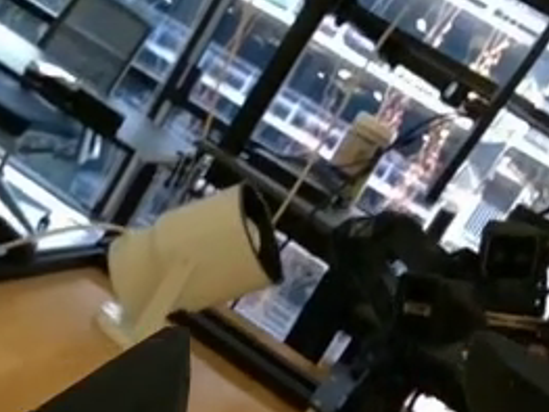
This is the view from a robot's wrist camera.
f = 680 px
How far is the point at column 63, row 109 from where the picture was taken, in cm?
211.7 centimeters.
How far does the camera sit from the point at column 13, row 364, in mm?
517 millimeters.
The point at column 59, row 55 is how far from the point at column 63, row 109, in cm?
119.0 centimeters.
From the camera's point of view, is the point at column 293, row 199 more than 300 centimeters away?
No.
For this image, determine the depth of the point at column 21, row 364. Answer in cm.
52.5 centimeters.
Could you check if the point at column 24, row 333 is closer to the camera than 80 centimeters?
Yes.
